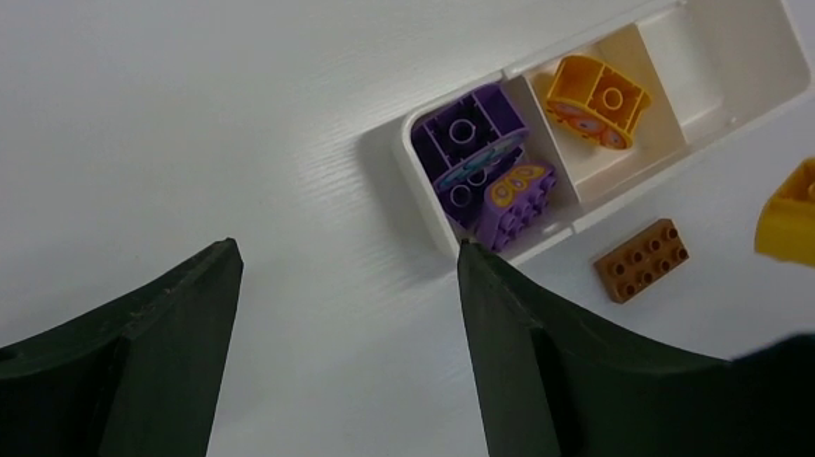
Turn this picture through a full turn: is the yellow lego near (592, 100) then on the left or right of it?
right
Could the gripper sweep through the whole right half of the photo and hit the yellow lego near (592, 100)?
yes
In a selfie-style mirrored version of this photo, is the brown lego near (654, 251) on the right side?
no
